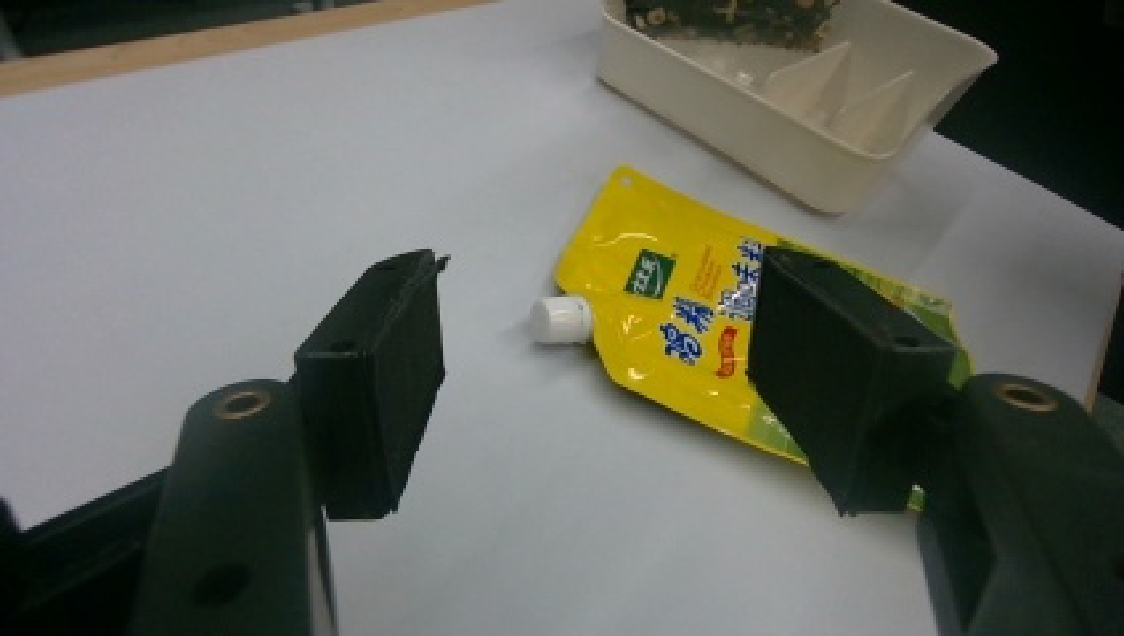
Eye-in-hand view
For a two-finger grasp, how wide is the white cap (m)? Just the number.
0.026
At what distance from the camera does the white cap appear (m)? Just the number.
0.244
Work out how far the yellow seasoning pouch at pixel <661, 258> is from the white cap at pixel <560, 314>. Answer in m. Just the number.
0.081
